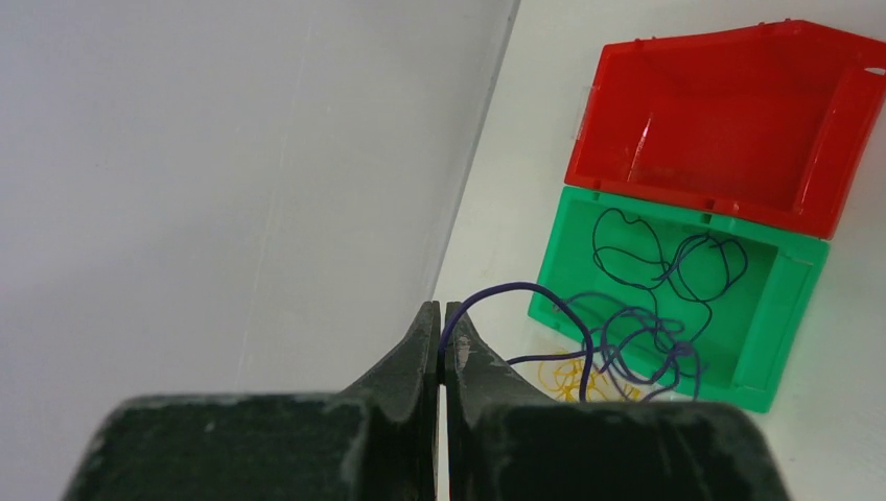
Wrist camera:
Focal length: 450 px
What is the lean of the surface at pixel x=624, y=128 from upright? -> 2 deg
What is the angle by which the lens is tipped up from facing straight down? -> 52 deg
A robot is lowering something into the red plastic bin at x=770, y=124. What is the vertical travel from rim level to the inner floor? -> 8 centimetres
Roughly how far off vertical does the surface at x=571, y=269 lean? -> 8 deg
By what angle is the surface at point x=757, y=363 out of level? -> 50 deg
